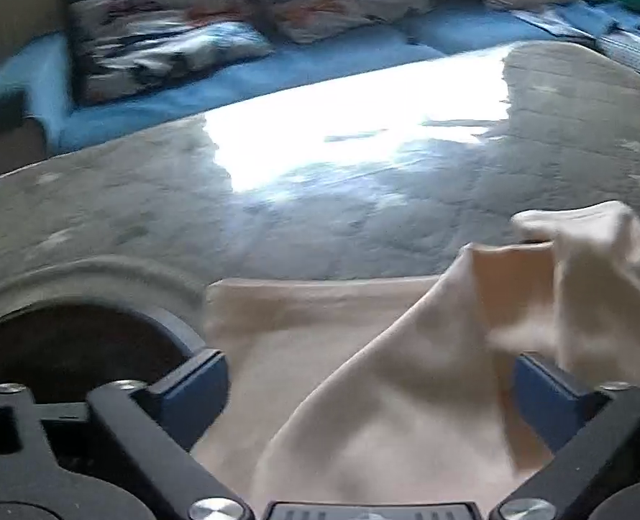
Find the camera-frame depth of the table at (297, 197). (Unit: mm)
366
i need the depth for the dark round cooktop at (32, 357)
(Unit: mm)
280
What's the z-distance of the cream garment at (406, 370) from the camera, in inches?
8.2
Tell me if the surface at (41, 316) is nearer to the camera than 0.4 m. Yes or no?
yes
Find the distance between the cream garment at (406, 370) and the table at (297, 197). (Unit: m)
0.187
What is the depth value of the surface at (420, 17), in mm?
1776
